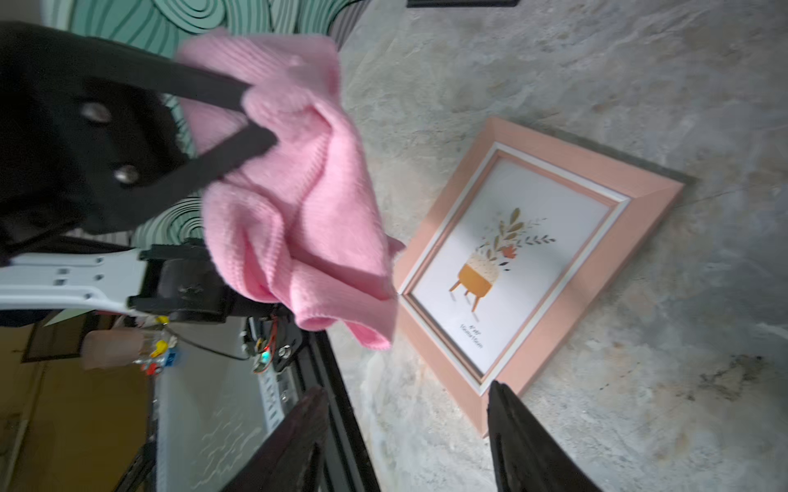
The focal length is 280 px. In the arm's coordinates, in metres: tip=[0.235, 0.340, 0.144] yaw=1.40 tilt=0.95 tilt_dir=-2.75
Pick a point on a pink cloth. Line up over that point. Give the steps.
Pink cloth: at (299, 244)
Where the gripper would land: (510, 368)
Error right in the picture ~ -0.054 m
Error up in the picture ~ 0.060 m
Picture right, in the arm's axes = (cos(yaw), sin(yaw)) = (cos(1.40), sin(1.40)) = (0.170, 0.985)
Picture up, in the arm's axes = (-sin(yaw), cos(yaw)) = (-0.985, 0.170)
Move = error right * picture right + error up * picture up = -0.054 * (0.170, 0.985) + 0.060 * (-0.985, 0.170) = (-0.068, -0.043) m
New position = tip + move = (0.235, 0.340) + (-0.068, -0.043) = (0.167, 0.297) m
Distance to move = sqrt((-0.068)**2 + (-0.043)**2) = 0.080 m
Already lined up (within 0.02 m)? 0.080 >= 0.02, so no
